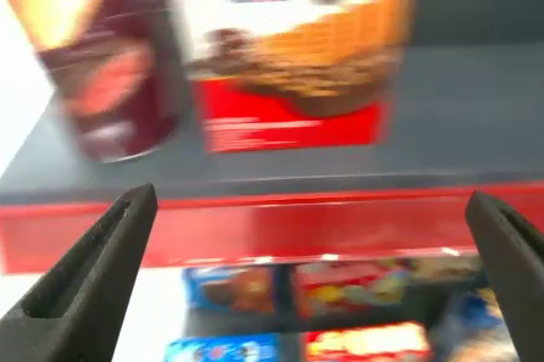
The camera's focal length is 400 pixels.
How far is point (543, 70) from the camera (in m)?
0.274
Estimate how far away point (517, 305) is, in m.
0.098
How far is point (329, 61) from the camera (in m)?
0.187
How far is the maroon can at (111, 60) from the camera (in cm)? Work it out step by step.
Real span ≈ 5.8 cm
Edges: (58, 86), (162, 36)
Span in pixels = √((162 − 58)² + (86 − 36)²) = 115 px
Distance = focal length × real span ÷ span in pixels = 400 × 5.8 ÷ 115 = 20.2 cm
